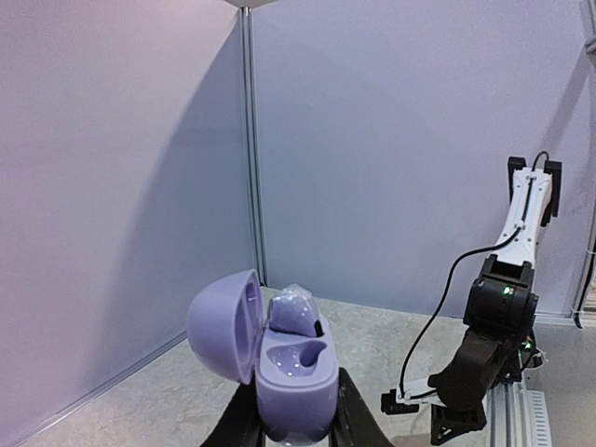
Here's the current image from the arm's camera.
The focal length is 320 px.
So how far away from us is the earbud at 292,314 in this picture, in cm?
The distance between the lens and the earbud at 292,314 is 8.8 centimetres.
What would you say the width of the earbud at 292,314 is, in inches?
The earbud at 292,314 is roughly 0.6 inches across.
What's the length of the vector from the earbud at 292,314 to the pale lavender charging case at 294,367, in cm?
Between the earbud at 292,314 and the pale lavender charging case at 294,367, the distance is 1.8 centimetres.
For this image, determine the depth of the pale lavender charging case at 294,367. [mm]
Along the camera's viewing axis, the pale lavender charging case at 294,367 is 72 millimetres out.
